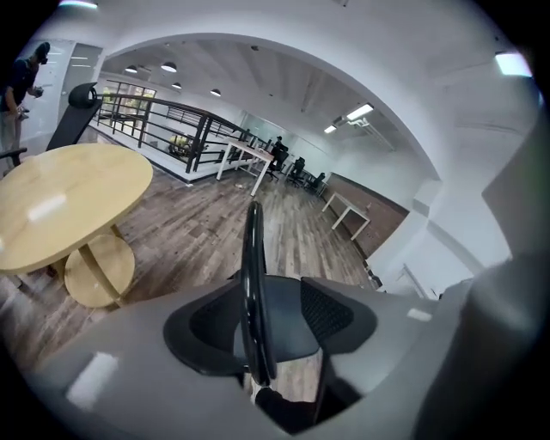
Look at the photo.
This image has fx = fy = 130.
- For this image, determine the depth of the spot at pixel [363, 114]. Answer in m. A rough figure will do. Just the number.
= 2.3
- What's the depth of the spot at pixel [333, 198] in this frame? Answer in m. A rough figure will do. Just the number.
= 5.2
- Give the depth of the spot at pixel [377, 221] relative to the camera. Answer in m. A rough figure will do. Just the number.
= 2.6
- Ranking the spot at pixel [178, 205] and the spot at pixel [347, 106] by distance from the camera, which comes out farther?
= spot at pixel [347, 106]
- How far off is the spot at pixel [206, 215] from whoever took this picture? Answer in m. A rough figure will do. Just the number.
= 1.4
